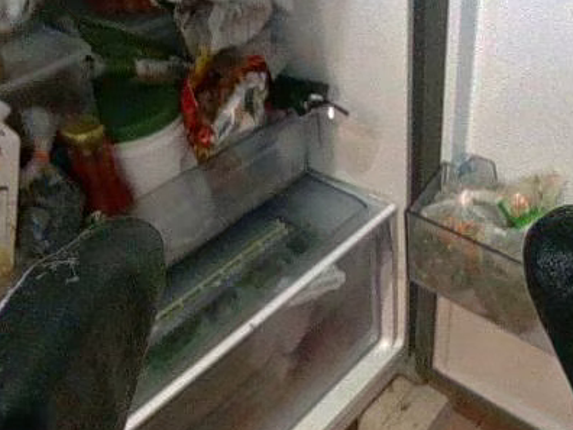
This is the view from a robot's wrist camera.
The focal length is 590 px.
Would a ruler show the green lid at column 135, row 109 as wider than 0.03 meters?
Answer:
Yes
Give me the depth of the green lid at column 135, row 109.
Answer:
23.3 inches
